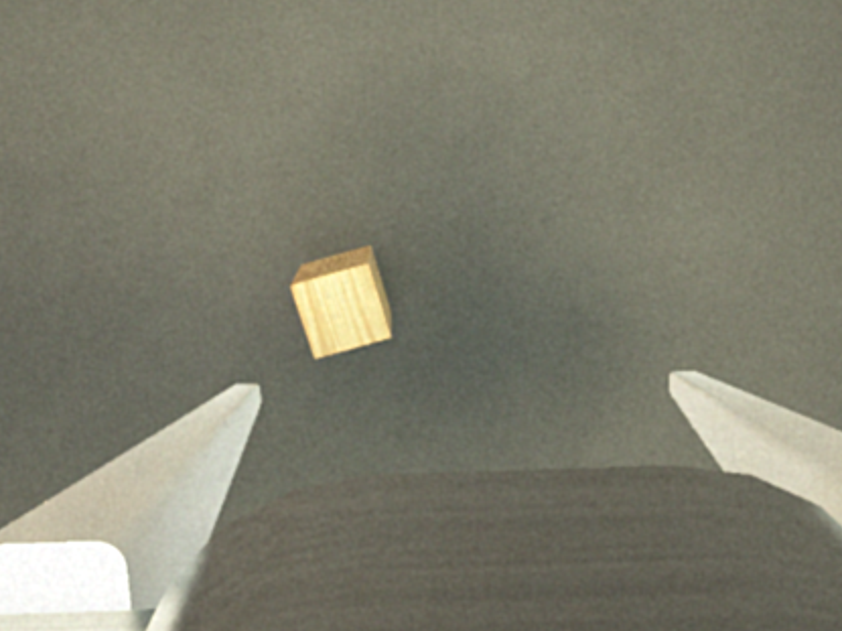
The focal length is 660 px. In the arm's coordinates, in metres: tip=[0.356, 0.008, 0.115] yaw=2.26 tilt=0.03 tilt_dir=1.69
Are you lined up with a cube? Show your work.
Cube: pixel (341, 301)
Going straight down, the gripper lands at: (430, 247)
Offset right in the picture ≈ -0.033 m
Offset up in the picture ≈ -0.012 m
Picture right, in the arm's axes = (cos(yaw), sin(yaw)) = (cos(2.26), sin(2.26)) = (-0.636, 0.772)
Picture up, in the arm's axes = (-sin(yaw), cos(yaw)) = (-0.772, -0.636)
Move = offset right · picture right + offset up · picture up = -0.033 · (-0.636, 0.772) + (-0.012) · (-0.772, -0.636) = (0.030, -0.018) m
Target = tip + move = (0.356, 0.008) + (0.030, -0.018) = (0.386, -0.010) m
Distance to move = √(0.030² + (-0.018)²) = 0.035 m
Lined up (within 0.02 m)? 0.035 ≥ 0.02, so no
